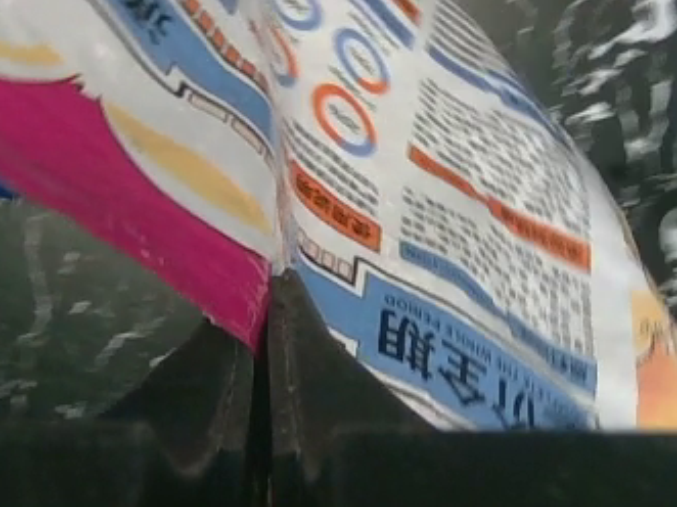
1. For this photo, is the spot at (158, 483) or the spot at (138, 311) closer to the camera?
It's the spot at (158, 483).
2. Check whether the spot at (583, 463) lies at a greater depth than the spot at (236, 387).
no
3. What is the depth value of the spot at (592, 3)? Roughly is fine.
That's 43 cm.
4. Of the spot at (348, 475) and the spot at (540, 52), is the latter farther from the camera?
yes
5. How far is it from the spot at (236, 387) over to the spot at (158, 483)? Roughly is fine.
Approximately 5 cm.
